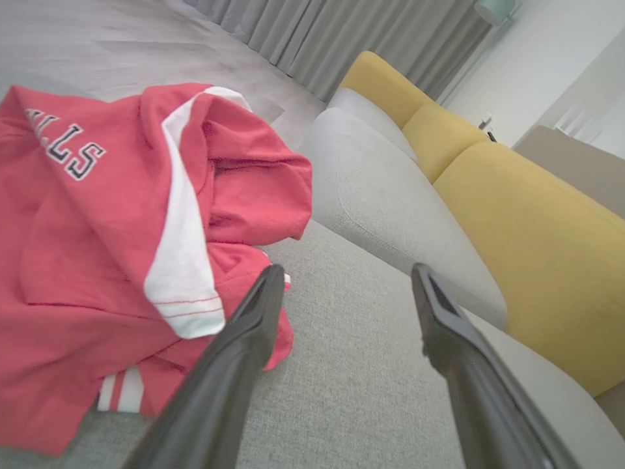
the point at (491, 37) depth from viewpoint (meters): 2.88
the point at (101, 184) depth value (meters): 0.16
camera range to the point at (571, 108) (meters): 1.53
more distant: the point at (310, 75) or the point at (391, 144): point at (310, 75)
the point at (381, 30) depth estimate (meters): 3.11
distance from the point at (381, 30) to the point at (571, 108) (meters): 2.18
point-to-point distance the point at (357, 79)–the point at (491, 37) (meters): 1.48
